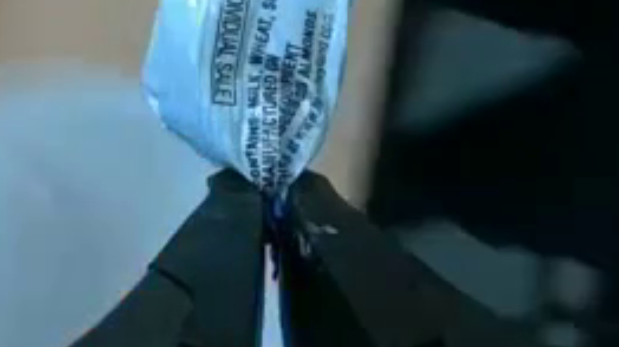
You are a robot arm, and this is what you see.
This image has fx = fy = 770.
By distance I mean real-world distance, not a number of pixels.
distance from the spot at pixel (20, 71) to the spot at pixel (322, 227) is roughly 23.6 cm
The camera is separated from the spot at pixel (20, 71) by 28.8 cm.
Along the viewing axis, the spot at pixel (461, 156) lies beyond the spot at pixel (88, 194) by 14.1 cm.
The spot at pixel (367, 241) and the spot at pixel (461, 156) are 37.9 cm apart.
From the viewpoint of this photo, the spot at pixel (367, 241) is 8.4 cm away.
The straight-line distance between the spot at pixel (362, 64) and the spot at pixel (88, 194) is 16.6 cm.
